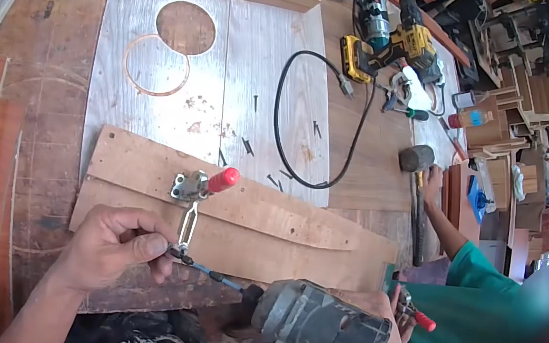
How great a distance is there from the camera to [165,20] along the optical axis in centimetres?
50.2

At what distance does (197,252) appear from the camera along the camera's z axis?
0.487 meters

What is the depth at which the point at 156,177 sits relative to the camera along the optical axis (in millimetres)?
433

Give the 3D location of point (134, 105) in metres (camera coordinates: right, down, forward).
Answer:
(-0.210, -0.104, 0.458)

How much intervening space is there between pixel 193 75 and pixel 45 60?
249 millimetres

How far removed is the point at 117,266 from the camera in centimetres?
25.8

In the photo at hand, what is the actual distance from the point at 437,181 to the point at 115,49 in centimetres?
97.0

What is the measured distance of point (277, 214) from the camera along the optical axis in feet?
1.817

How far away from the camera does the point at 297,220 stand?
578mm

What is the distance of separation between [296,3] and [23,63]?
1.804 ft

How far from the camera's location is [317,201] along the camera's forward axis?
66.4cm

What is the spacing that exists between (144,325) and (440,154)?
1077 millimetres

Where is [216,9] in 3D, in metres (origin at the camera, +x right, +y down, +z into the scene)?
(-0.098, -0.311, 0.560)

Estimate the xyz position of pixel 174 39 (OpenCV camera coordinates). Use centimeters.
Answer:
(-16.5, -23.0, 51.1)

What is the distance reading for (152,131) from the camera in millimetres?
471

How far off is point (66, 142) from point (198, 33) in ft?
0.988

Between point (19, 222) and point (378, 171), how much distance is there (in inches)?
30.43

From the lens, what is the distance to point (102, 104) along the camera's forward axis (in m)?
0.427
